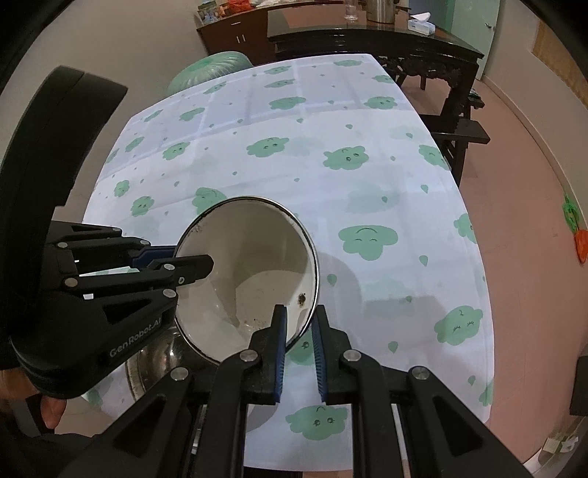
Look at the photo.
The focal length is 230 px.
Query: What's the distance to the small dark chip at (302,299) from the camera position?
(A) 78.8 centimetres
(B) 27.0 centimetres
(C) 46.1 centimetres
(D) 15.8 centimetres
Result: D
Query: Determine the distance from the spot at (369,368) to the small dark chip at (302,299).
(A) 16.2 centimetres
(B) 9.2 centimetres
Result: B
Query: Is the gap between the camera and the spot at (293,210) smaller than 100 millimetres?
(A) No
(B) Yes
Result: A
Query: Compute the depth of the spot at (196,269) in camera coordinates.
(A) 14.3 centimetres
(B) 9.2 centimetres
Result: A
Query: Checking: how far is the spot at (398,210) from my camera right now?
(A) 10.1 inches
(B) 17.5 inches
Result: A
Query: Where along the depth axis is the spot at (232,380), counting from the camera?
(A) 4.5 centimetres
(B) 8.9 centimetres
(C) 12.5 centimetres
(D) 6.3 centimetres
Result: D
